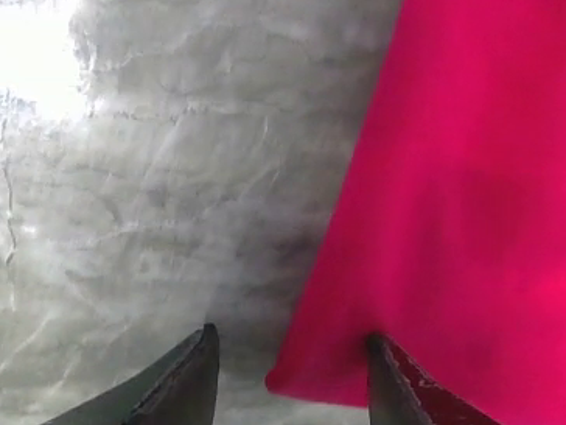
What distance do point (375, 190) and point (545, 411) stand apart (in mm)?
86

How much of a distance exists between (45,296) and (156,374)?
4.5 cm

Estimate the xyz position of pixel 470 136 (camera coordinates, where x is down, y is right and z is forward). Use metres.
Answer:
(-0.016, 0.040, 0.129)

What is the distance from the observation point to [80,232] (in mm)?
135

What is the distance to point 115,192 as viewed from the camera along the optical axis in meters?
0.13

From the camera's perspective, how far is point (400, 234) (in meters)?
0.14

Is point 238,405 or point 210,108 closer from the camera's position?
point 210,108

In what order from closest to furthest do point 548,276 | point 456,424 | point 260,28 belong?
1. point 456,424
2. point 260,28
3. point 548,276

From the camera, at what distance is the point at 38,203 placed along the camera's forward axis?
5.14 inches

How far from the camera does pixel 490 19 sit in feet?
0.39

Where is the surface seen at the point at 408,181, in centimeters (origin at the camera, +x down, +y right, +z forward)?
(-0.7, 2.7, 13.2)

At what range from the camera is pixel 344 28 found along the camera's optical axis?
0.400ft

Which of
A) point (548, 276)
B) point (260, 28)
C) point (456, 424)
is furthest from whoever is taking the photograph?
point (548, 276)

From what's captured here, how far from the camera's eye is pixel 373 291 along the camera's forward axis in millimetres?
143

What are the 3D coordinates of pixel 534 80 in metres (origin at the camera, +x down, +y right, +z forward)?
(-0.027, 0.052, 0.125)

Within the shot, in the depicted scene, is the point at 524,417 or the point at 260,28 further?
the point at 524,417

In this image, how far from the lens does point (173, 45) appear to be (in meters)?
0.12

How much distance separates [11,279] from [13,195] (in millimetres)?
21

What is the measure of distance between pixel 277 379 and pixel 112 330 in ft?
0.14

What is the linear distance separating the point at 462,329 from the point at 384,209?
0.133 ft

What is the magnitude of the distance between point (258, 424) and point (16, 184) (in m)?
0.09

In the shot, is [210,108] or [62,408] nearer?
[210,108]

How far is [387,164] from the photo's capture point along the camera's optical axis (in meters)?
0.13
